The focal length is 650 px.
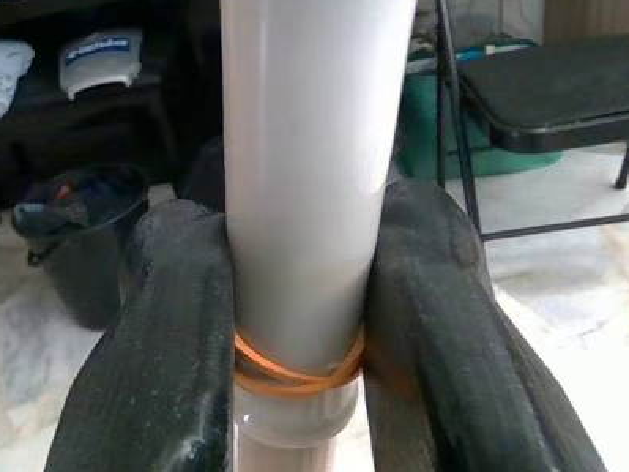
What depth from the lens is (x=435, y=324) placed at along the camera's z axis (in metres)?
0.069

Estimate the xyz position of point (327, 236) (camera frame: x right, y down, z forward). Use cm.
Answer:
(0.1, 0.0, 7.8)

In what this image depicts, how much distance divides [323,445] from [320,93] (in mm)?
62

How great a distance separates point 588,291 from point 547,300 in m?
0.078

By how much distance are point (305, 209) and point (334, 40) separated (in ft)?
0.068

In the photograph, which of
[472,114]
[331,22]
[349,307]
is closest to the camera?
[331,22]

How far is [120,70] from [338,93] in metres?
1.283

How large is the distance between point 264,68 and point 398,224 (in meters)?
0.030

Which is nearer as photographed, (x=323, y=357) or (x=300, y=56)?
(x=300, y=56)

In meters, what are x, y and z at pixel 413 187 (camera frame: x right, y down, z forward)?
(0.016, -0.008, 0.105)

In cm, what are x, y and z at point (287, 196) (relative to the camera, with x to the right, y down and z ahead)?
(-0.3, -0.5, 7.6)

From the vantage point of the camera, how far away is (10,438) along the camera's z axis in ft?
3.718

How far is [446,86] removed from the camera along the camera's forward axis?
1149 mm

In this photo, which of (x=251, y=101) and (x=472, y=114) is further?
(x=472, y=114)

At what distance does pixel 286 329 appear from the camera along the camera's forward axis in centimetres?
8.5

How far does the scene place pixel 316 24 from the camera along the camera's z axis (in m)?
0.064

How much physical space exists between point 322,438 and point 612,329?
120.3 centimetres

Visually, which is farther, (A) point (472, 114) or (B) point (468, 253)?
(A) point (472, 114)

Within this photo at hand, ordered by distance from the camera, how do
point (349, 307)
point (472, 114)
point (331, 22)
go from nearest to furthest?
point (331, 22), point (349, 307), point (472, 114)

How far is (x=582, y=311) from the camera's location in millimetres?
1226

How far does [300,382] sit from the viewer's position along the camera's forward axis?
8.9cm

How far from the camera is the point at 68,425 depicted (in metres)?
0.062

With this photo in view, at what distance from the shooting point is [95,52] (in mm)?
1284
